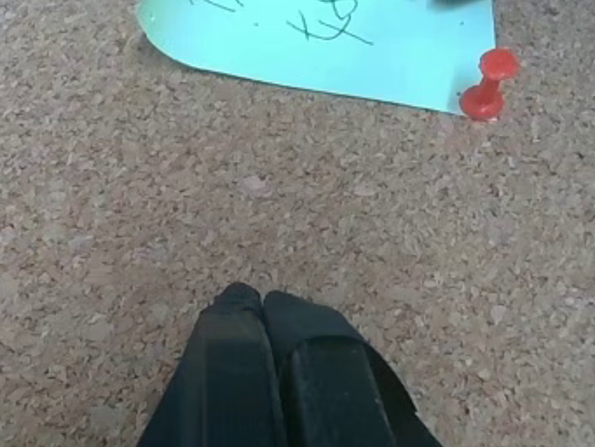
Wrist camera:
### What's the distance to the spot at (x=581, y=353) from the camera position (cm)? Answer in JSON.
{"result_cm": 11.3}

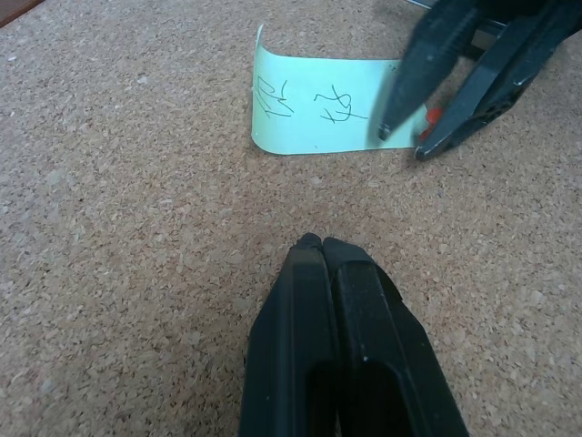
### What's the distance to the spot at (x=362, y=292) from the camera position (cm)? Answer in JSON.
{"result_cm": 6.8}

